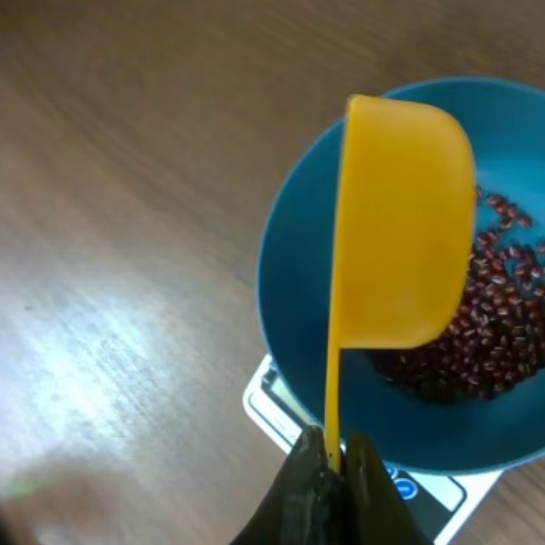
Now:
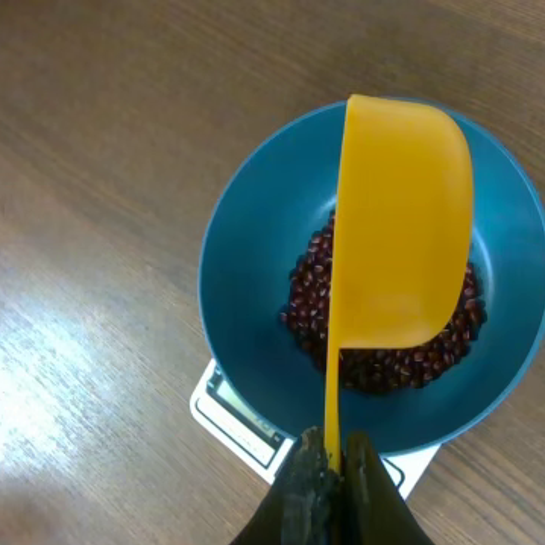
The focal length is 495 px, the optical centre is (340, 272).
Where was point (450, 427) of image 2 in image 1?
[523, 446]
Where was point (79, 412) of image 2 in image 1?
[136, 398]
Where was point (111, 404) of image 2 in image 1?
[166, 393]
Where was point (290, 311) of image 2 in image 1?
hidden
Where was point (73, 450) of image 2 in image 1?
[128, 435]
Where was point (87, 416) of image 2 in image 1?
[143, 403]
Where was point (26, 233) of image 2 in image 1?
[95, 219]
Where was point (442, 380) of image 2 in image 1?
[515, 393]
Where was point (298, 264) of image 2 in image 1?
hidden
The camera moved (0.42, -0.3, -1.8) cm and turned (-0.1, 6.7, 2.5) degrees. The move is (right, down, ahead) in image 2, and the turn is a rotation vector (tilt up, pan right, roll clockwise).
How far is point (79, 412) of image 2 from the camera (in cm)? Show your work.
Same point in image 1: (136, 398)
Lens distortion: small
With the camera's turn undone = (136, 398) rotated by (0.1, -6.7, -2.5) degrees = (71, 415)
Shift in x = 71 - 79 = -8 px, too small to triangulate
Estimated depth ≈ 38.4 cm
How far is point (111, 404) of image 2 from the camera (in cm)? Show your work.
Same point in image 1: (166, 393)
Lens distortion: small
With the camera's turn undone = (166, 393) rotated by (0.1, -6.7, -2.5) degrees = (104, 407)
Shift in x = 104 - 111 = -7 px, too small to triangulate
Estimated depth ≈ 37.7 cm
